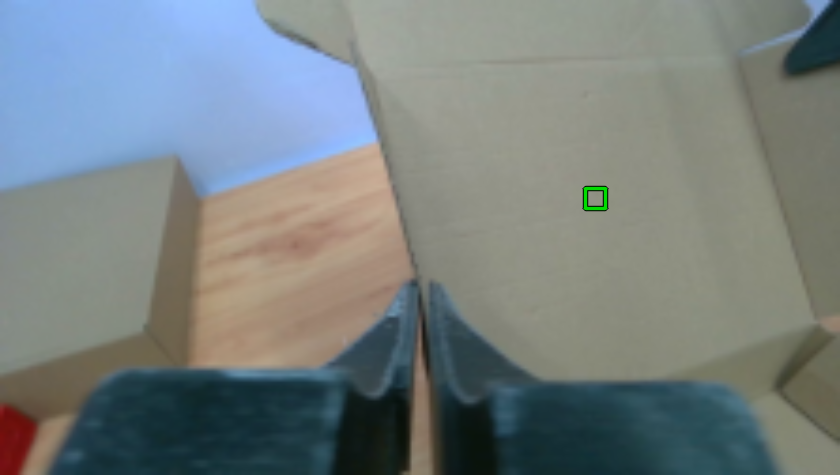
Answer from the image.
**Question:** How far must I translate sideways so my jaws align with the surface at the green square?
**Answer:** Lining my fingers up with the surface at the green square takes a sideways move of 9.2 centimetres to the right.

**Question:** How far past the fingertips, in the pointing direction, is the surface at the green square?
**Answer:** The surface at the green square lies ahead of the gripper tips, along the gripper axis, by 8.3 centimetres.

